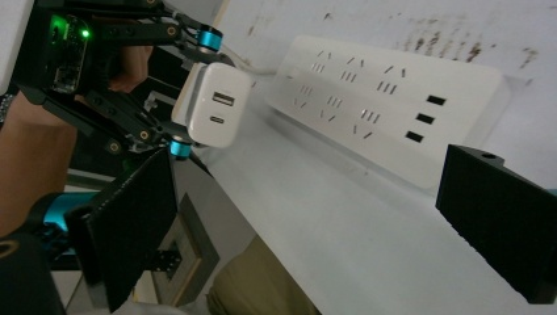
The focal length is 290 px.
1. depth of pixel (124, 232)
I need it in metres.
The distance from the camera to pixel (124, 232) is 0.069 m.
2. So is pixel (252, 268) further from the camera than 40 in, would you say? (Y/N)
N
